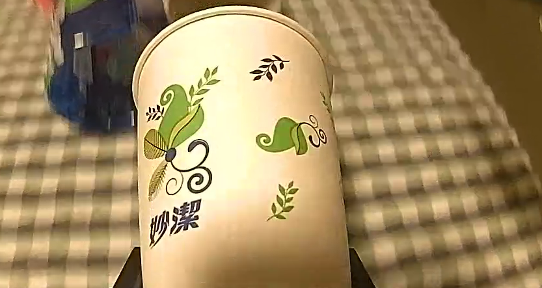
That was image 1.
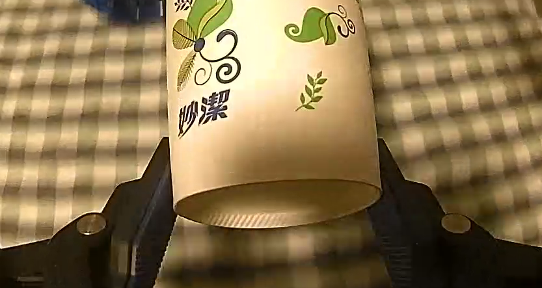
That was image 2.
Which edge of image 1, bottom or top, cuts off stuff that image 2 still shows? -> Bottom
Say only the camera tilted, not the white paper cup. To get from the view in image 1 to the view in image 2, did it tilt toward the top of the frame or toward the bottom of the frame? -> Toward the bottom of the frame
